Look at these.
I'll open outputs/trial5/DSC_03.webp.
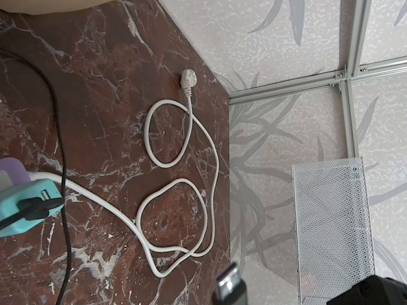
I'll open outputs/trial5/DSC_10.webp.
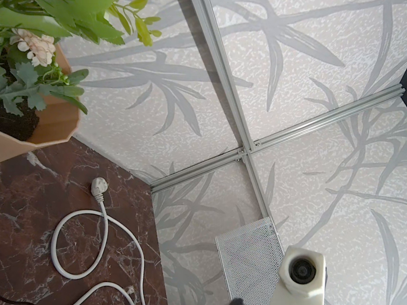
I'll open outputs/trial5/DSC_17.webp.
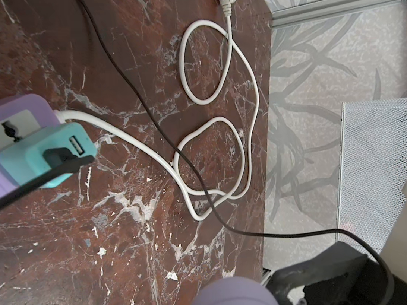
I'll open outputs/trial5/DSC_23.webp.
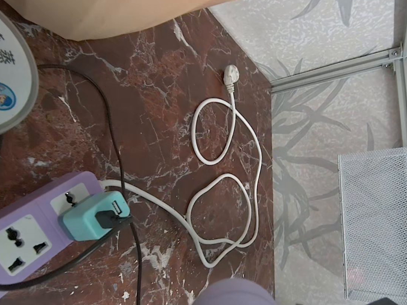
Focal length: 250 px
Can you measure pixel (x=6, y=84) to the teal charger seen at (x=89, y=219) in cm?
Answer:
10.2cm.
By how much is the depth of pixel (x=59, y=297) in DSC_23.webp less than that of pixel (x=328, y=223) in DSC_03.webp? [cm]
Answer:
38.9cm.
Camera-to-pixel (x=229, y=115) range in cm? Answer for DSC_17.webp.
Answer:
51.7cm.
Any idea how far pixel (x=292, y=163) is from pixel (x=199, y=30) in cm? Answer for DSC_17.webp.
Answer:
47.1cm.
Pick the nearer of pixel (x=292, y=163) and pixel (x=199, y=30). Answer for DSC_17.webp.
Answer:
Pixel (x=199, y=30).
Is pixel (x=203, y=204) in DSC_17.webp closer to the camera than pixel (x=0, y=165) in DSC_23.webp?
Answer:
Nope.
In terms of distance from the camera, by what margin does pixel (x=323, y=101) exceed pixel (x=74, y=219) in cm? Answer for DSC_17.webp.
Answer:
45.0cm.
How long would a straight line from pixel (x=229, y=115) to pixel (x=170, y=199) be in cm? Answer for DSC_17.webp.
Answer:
22.3cm.
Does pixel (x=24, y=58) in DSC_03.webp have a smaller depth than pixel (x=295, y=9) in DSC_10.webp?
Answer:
Yep.
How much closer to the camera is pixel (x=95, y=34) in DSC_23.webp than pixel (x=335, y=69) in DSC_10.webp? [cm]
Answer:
42.1cm.
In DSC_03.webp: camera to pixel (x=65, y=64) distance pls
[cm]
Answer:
33.3cm.
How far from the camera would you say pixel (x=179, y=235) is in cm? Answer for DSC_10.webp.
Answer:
89.1cm.
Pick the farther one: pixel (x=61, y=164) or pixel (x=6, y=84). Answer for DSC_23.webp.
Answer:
Pixel (x=61, y=164).
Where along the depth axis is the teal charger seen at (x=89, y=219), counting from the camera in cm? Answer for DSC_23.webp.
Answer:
21.5cm.
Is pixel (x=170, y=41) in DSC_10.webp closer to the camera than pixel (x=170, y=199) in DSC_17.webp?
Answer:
Nope.
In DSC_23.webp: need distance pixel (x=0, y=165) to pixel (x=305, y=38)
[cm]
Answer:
69.4cm.
